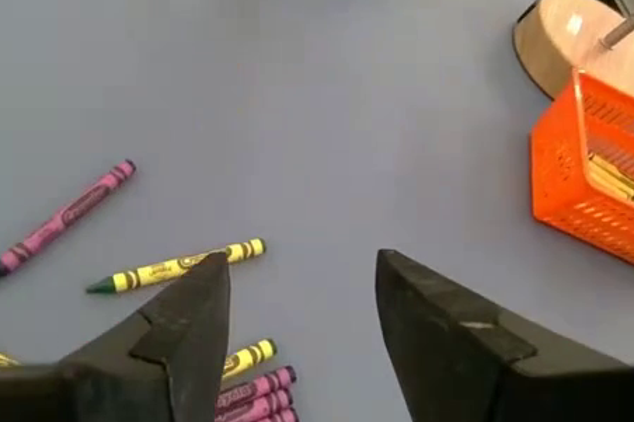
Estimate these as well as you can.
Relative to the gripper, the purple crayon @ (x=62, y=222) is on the left.
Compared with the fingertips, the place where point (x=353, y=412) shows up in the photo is lower.
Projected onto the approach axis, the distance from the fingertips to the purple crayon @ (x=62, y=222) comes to 11 cm.
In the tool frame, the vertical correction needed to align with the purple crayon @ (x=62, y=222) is 3 cm down.
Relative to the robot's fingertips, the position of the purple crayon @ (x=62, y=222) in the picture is higher.
